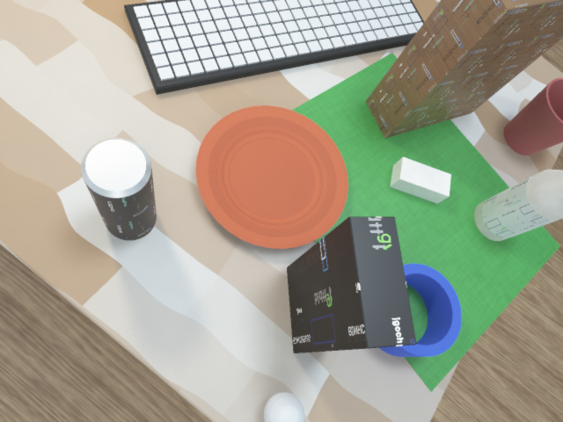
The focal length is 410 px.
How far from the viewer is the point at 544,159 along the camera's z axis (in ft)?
2.077

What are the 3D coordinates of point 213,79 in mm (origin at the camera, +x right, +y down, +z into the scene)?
(-86, -166, 523)

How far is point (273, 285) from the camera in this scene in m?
0.464

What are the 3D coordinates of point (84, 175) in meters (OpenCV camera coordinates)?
(-0.153, -0.028, 0.321)

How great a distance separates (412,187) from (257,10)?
1.054 feet

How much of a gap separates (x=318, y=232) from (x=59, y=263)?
0.904 feet

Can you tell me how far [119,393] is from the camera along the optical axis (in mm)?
1131

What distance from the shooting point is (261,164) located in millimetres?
506

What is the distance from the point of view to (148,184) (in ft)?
1.114

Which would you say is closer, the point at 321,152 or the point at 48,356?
the point at 321,152

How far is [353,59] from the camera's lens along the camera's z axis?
0.606 metres

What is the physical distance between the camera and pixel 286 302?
46.1cm

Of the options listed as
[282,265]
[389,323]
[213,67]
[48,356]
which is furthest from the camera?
[48,356]

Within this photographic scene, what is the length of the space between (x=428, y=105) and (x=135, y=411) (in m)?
1.082

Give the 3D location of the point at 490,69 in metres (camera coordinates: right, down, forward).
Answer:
(0.243, -0.165, 0.480)

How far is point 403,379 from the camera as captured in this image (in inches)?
18.29

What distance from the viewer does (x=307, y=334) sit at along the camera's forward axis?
1.307ft

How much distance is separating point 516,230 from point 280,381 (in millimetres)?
344

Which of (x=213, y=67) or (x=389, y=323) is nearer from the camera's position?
(x=389, y=323)

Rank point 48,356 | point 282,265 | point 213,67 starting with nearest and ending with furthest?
point 282,265 → point 213,67 → point 48,356

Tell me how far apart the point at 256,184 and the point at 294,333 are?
0.581 feet

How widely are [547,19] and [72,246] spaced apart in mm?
533

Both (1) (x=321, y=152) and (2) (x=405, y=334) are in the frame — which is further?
(1) (x=321, y=152)
